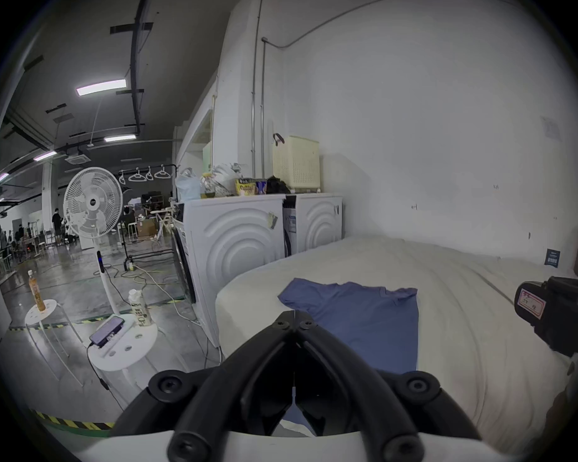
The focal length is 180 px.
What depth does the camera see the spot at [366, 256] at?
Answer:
0.87 m.
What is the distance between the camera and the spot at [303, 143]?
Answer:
1.42 m.
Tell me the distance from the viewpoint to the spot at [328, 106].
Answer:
1.51 m.
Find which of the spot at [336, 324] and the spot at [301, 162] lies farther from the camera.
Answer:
The spot at [301, 162].
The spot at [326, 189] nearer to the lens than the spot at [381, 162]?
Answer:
No.
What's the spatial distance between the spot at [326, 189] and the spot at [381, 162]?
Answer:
0.62 m.
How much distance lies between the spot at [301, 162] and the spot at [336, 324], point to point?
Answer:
1.31 m.
